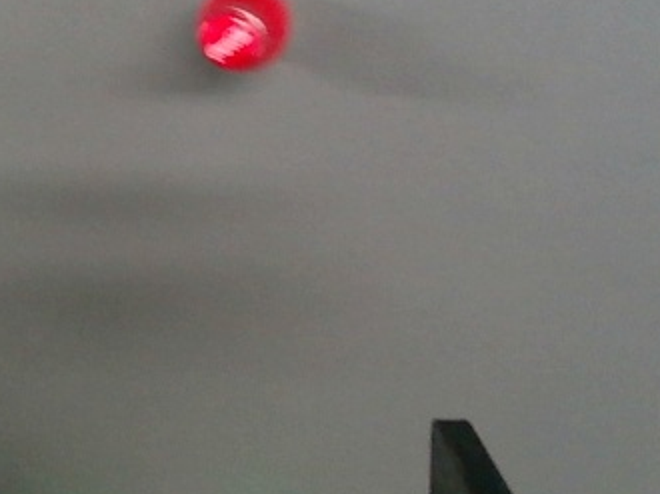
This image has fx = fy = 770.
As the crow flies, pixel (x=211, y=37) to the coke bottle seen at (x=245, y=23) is 2 centimetres.
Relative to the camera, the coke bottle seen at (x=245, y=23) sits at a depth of 35 centimetres.
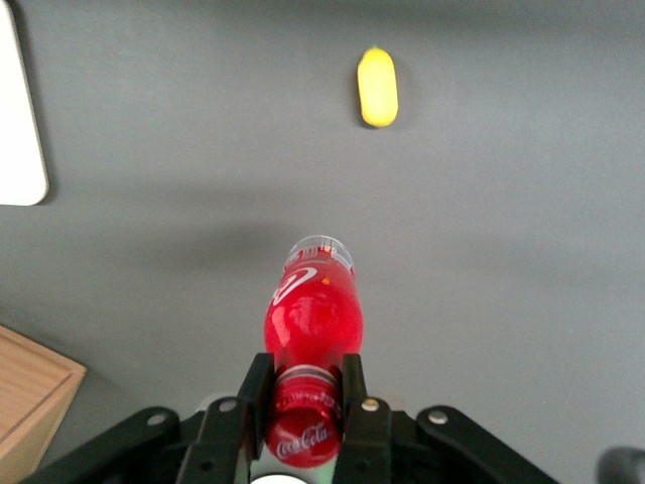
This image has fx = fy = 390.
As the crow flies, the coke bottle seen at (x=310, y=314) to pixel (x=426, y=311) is 45 centimetres.
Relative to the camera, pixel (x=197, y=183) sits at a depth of 53 centimetres.
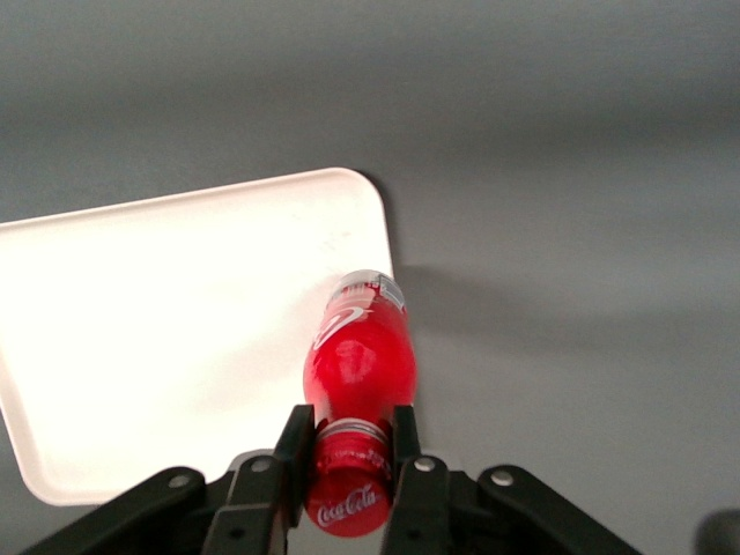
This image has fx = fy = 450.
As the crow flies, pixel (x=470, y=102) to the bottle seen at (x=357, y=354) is 23 centimetres.
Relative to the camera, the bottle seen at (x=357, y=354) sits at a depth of 17 centimetres.
